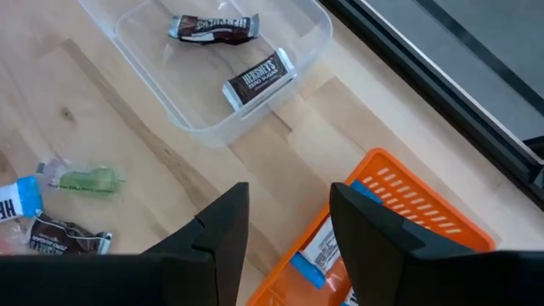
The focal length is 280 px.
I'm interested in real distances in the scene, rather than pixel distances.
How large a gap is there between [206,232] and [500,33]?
1581 mm

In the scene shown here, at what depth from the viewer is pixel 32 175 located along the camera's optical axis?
0.773 feet

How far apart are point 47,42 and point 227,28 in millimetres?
180

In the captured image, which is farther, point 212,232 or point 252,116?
point 252,116

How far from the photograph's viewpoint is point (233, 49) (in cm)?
28.0

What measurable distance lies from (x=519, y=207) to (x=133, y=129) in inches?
14.68

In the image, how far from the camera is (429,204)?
0.691 ft

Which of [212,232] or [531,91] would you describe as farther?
[531,91]

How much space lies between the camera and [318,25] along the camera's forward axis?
11.66 inches

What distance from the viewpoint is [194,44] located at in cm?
28.0

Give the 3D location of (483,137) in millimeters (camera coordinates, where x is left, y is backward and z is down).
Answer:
(-200, -259, -14)

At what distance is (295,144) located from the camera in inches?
10.37

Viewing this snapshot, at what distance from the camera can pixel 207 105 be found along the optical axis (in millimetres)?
265

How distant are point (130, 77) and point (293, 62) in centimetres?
16.1

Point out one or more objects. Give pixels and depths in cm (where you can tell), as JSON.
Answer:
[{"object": "clear basket", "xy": [195, 101]}, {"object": "orange basket", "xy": [417, 204], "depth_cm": 22.0}]

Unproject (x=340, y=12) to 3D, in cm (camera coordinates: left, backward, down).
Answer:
(-7.4, -29.4, -14.9)

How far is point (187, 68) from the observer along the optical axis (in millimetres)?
273

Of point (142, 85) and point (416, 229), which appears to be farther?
point (142, 85)
